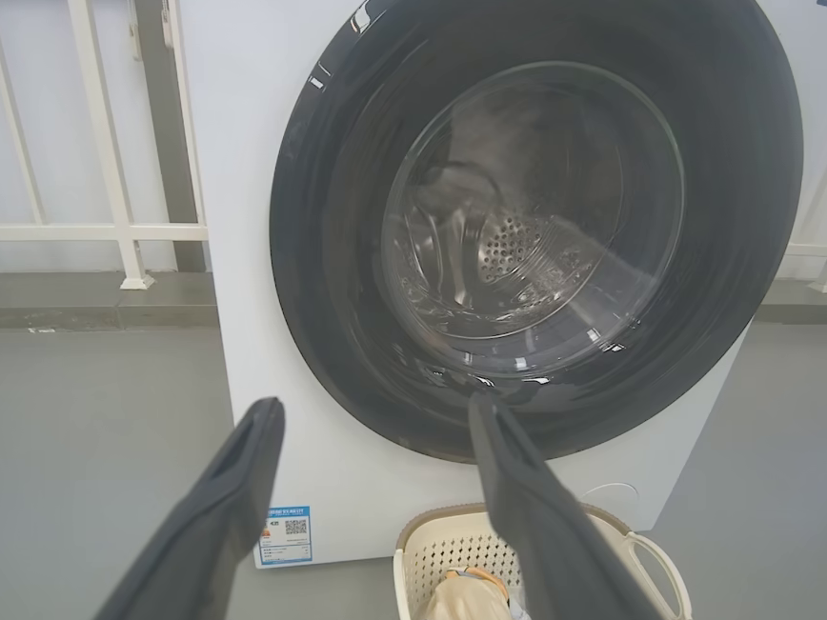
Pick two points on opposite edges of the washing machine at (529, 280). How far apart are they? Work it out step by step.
Real span: about 51.3 cm
Endpoints: (215, 280), (770, 280)
Span in pixels = 770 - 215 = 555 px
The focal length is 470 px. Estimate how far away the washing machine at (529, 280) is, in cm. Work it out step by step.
Distance = focal length * real span / span in pixels = 470 * 51.3 / 555 = 43.4 cm
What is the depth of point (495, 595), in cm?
51.7
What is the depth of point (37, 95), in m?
0.99
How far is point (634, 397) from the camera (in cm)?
49.0
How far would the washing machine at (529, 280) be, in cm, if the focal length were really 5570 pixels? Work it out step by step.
Distance = focal length * real span / span in pixels = 5570 * 51.3 / 555 = 514.8 cm
